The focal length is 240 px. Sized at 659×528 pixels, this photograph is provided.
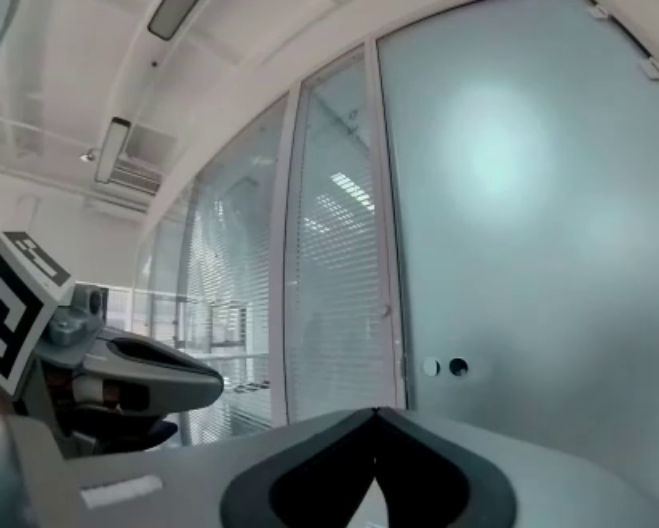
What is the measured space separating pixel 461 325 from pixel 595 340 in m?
0.275

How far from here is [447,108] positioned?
578 mm

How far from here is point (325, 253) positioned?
734mm

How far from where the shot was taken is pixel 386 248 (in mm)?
582

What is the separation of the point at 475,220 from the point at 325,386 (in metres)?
0.594

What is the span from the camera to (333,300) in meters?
0.683

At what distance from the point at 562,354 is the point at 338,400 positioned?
55.6cm

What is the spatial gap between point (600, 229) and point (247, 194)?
1.263 m

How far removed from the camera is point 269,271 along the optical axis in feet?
2.875

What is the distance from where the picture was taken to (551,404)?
287 millimetres

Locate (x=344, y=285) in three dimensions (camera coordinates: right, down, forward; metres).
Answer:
(0.041, 0.059, 0.666)

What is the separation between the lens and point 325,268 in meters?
0.725

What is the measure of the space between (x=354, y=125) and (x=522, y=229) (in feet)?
2.021

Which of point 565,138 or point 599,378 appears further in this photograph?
point 565,138

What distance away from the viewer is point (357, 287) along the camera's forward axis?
63.5cm

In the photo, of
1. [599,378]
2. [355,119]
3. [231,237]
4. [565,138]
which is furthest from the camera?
[231,237]

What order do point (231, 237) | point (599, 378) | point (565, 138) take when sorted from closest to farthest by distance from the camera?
point (599, 378)
point (565, 138)
point (231, 237)

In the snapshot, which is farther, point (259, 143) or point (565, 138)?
point (259, 143)

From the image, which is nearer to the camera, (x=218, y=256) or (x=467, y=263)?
(x=467, y=263)

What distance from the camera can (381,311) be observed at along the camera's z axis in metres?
0.551

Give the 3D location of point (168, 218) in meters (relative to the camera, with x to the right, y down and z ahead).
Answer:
(-1.462, -0.425, 2.077)

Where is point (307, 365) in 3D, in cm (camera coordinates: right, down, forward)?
(-7.3, 30.6, 70.3)

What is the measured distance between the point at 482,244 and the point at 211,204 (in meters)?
1.436
